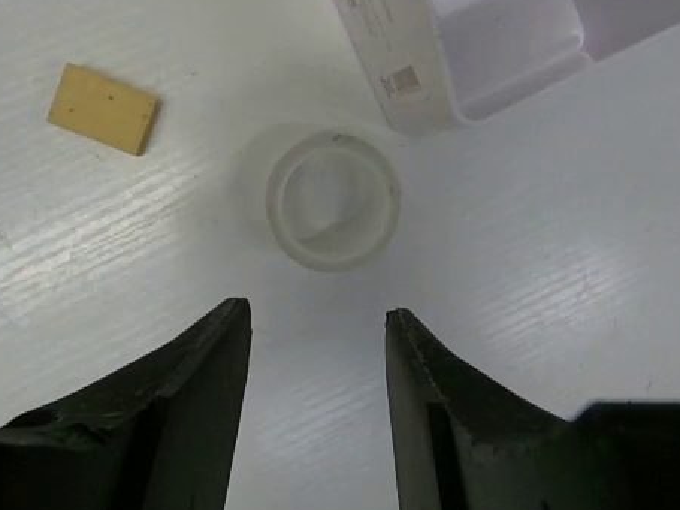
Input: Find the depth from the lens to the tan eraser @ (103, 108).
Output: around 20.3 centimetres
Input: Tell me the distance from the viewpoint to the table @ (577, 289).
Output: around 25.7 centimetres
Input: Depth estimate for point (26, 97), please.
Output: around 20.9 centimetres
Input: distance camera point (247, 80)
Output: around 22.1 centimetres
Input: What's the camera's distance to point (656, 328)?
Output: around 26.7 centimetres
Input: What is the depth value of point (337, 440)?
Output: around 24.8 centimetres
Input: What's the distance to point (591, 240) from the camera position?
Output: around 25.5 centimetres
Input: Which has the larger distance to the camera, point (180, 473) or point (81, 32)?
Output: point (81, 32)
